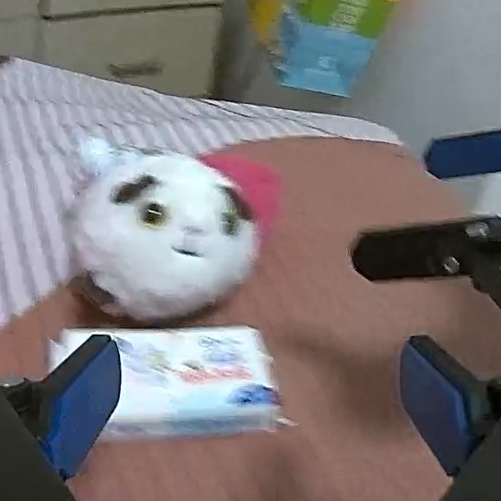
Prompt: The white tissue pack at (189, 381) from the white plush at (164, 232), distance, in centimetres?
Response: About 5.7 centimetres apart.

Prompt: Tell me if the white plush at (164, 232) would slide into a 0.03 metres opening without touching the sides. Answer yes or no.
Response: no

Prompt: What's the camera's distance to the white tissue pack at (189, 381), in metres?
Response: Roughly 0.239 metres.

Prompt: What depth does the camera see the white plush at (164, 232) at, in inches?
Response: About 10.0 inches from the camera.

